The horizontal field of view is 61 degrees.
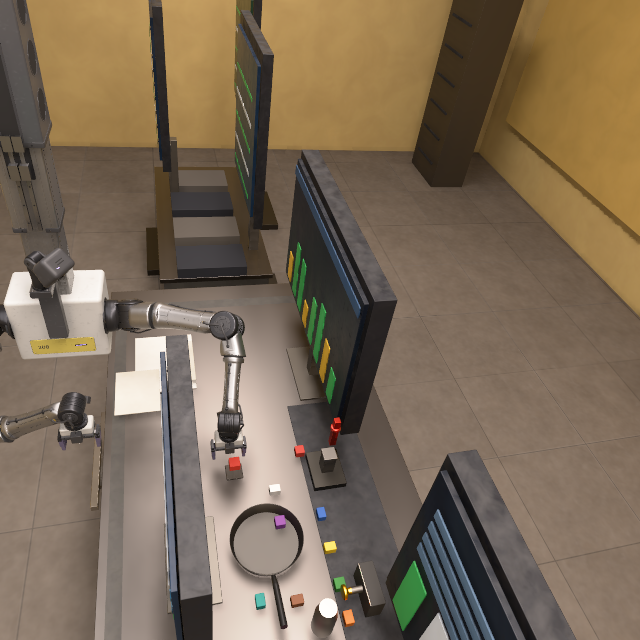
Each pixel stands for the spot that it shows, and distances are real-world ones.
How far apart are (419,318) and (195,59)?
3135 mm

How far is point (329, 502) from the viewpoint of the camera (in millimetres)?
1922

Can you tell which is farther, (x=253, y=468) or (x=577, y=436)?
(x=577, y=436)

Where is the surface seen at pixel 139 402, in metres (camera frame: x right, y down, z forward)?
(-0.707, 0.323, 2.126)

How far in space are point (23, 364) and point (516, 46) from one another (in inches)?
210.21

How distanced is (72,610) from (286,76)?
183.21 inches

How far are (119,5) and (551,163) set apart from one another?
13.294ft

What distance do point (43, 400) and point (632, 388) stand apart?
3683 millimetres

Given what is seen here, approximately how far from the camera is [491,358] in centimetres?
369.8

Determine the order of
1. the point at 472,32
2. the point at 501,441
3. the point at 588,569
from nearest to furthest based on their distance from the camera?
the point at 588,569
the point at 501,441
the point at 472,32

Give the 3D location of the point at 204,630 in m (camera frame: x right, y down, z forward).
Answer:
(-0.245, 0.658, 1.152)

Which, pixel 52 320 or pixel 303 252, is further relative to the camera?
pixel 303 252

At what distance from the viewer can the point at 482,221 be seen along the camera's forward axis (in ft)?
16.716

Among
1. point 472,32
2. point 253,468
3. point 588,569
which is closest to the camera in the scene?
point 253,468

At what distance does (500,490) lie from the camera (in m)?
2.926

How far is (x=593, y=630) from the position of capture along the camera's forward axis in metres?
2.441

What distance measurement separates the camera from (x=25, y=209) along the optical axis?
1.584m

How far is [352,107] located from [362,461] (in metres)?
4.427

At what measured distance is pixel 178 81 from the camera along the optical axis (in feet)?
16.374

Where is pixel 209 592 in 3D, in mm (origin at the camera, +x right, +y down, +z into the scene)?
(-211, 520, 1037)

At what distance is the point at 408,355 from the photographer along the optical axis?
11.859ft

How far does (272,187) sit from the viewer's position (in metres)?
5.061
